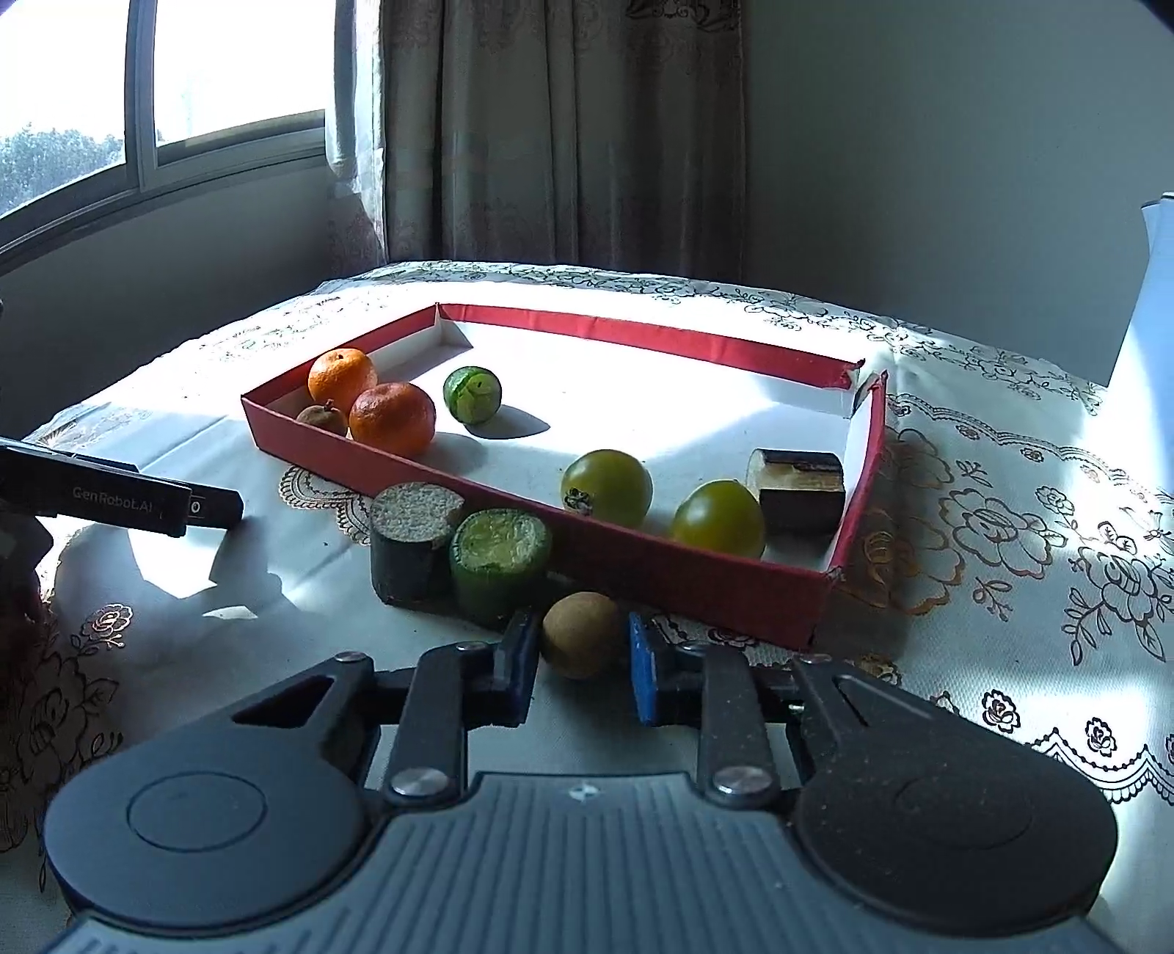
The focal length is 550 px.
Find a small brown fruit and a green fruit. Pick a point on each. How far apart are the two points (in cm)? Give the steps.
Small brown fruit: at (585, 624), depth ≈ 12.5 cm
Green fruit: at (605, 485), depth ≈ 20.3 cm
Offset in the image plane ≈ 3.4 cm
Depth offset = 20.3 − 12.5 = 7.8 cm
Total distance = √(offset in the image plane² + depth offset²) = √(3.4² + 7.8²) = 8.5 cm
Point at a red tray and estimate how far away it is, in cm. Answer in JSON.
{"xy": [756, 597], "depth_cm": 16.3}
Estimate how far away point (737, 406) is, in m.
0.308
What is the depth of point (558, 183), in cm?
86.6
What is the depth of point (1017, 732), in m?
0.127
